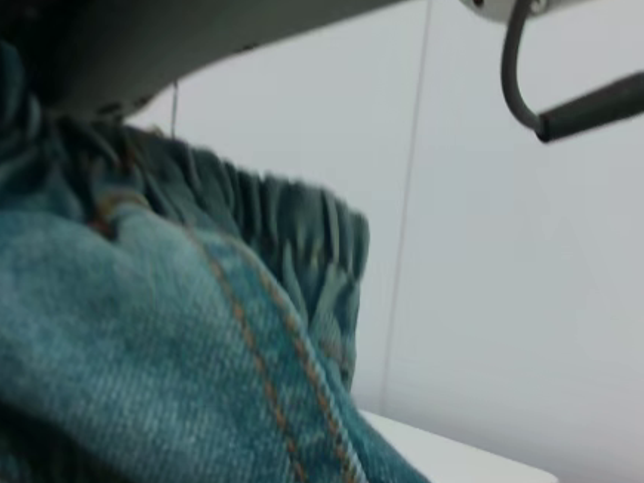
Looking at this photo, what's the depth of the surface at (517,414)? About 83.6 cm
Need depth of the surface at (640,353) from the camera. About 76.1 cm
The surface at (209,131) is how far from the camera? About 116.4 cm
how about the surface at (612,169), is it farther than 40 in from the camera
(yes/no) No
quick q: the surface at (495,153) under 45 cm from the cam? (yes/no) No
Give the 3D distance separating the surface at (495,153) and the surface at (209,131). About 42.7 cm
